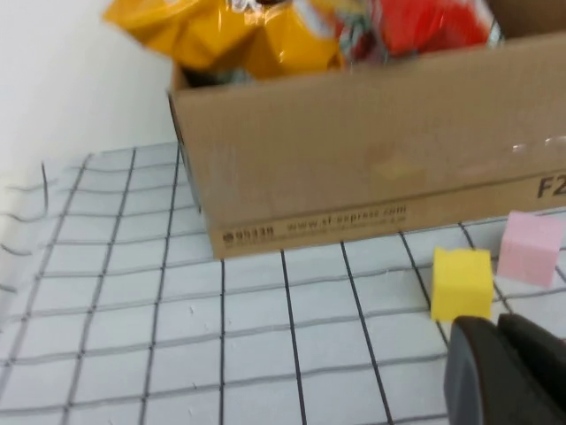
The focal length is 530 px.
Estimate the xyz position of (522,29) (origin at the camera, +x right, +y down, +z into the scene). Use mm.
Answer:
(230, -180, 510)

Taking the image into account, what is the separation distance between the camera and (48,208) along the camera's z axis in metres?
0.540

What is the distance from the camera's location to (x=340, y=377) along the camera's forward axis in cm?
34.7

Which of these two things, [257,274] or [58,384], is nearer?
[58,384]

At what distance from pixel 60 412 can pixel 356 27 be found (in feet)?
1.198

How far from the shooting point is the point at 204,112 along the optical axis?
0.355 meters

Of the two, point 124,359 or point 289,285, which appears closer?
point 124,359

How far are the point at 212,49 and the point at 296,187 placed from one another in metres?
0.121

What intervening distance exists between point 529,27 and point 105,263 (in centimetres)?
43.9

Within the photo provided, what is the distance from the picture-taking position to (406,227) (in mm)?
453

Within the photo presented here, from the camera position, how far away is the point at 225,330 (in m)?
0.390

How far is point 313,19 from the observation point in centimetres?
41.3

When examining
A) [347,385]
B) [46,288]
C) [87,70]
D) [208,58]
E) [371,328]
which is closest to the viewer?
[347,385]

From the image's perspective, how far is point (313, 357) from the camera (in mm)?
363

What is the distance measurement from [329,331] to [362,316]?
0.027 metres

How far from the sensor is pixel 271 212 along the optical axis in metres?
0.420

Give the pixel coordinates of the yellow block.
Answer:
[460, 282]

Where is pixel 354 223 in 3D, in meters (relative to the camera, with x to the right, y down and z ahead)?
(0.061, 0.003, 0.440)
